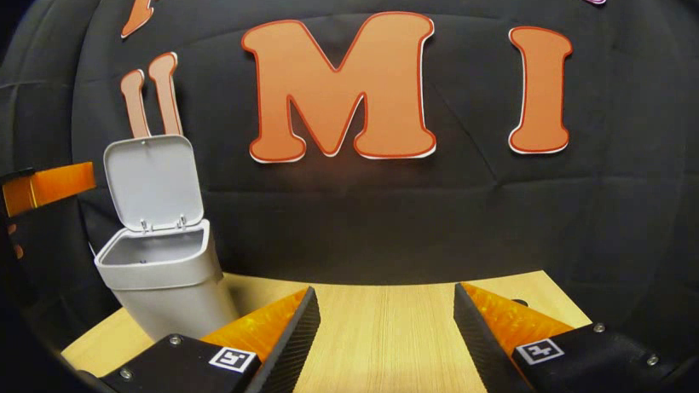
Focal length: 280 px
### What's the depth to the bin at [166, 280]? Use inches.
Looks like 13.0 in.

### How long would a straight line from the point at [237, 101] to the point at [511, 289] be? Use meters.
Straight line: 0.774 m.

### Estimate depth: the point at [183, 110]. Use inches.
The depth is 20.4 in.

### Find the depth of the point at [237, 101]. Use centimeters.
Its depth is about 50.1 cm.

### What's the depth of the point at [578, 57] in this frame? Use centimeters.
Roughly 34.9 cm.

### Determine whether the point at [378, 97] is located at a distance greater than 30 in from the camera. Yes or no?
no

